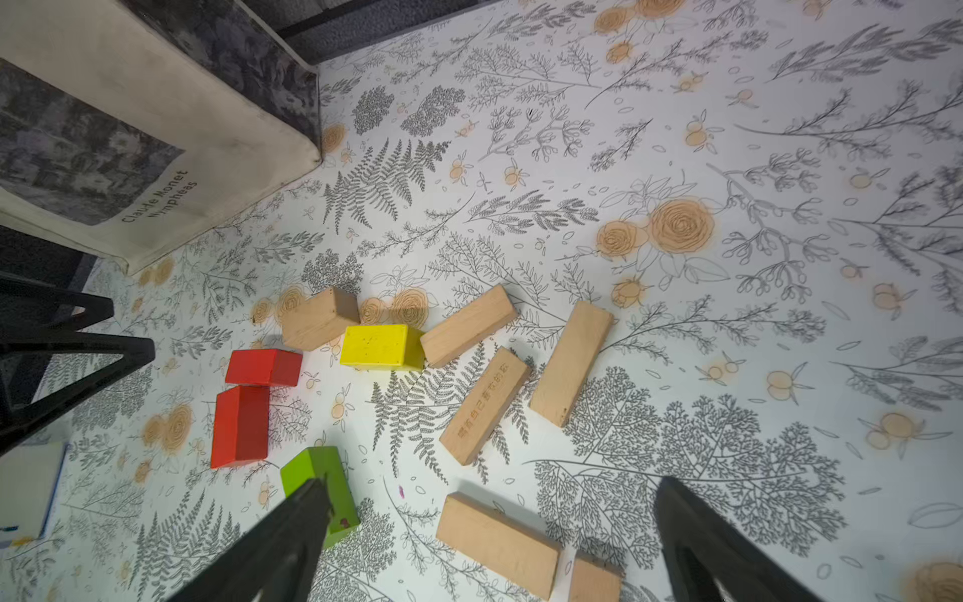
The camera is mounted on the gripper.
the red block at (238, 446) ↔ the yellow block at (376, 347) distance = 15.1 cm
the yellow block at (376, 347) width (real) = 3.2 cm
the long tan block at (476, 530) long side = 7.4 cm
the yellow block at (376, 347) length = 6.6 cm
